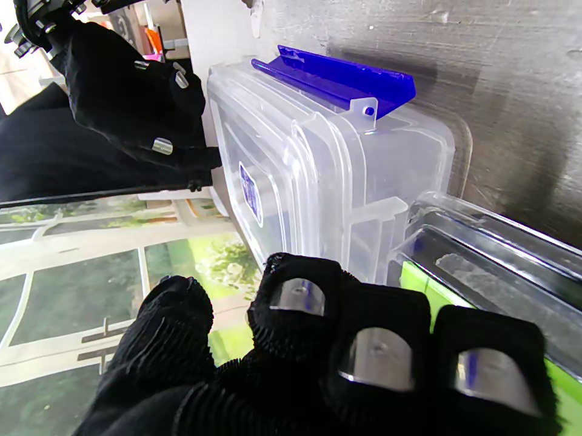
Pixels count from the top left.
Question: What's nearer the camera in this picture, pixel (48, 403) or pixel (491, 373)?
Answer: Pixel (491, 373), I think.

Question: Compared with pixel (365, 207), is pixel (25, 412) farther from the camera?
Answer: Yep.

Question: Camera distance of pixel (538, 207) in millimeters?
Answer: It's roughly 128 mm from the lens.

